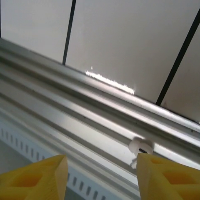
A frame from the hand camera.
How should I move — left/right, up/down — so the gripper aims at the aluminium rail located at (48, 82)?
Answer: left by 0.060m; up by 0.007m
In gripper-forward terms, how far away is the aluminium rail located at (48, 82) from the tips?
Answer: 0.112m
